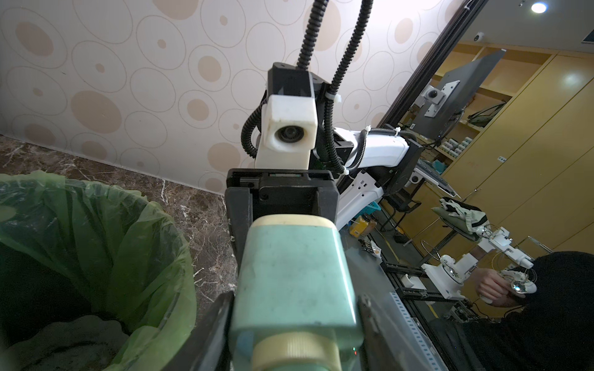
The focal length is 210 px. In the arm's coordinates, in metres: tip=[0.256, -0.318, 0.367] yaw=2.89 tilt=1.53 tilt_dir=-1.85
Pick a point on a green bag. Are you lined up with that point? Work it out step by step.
Green bag: pixel (100, 237)
Going straight down, the gripper lands at: (294, 302)
Error right in the picture ≈ -0.161 m
Error up in the picture ≈ 0.118 m
Picture right, in the arm's axes = (cos(yaw), sin(yaw)) = (cos(2.89), sin(2.89)) = (-0.969, 0.249)
Picture up, in the arm's axes = (-sin(yaw), cos(yaw)) = (-0.249, -0.969)
Move = error right * picture right + error up * picture up = -0.161 * (-0.969, 0.249) + 0.118 * (-0.249, -0.969) = (0.127, -0.154) m
Goal = tip + move = (0.256, -0.318) + (0.127, -0.154) = (0.383, -0.472) m
Length of the move = sqrt(0.127^2 + (-0.154)^2) = 0.200 m
Lined up (within 0.02 m)? 0.200 >= 0.02, so no
